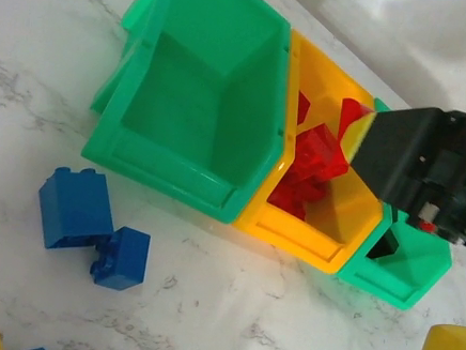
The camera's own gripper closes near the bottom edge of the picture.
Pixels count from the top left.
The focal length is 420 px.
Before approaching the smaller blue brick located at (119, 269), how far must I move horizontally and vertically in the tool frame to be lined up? It's 5.5 cm left and 7.7 cm down in the gripper's frame.
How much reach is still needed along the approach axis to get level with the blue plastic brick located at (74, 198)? Around 14.5 cm forward.
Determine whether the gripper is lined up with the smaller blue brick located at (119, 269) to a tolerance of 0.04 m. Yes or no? No.
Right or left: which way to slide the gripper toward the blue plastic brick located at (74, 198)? Left, that's it.
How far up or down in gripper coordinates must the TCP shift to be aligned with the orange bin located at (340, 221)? The TCP, moving up or down in the tool frame to center on the orange bin located at (340, 221), needs to go 12.1 cm down.
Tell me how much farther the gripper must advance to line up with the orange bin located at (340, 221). That'd be 26.2 cm.
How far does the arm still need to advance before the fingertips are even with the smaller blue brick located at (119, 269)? 12.9 cm more.
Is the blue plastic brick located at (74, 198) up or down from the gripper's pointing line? You'd move down.
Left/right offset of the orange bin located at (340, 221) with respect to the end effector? 11.6 cm right, approximately.
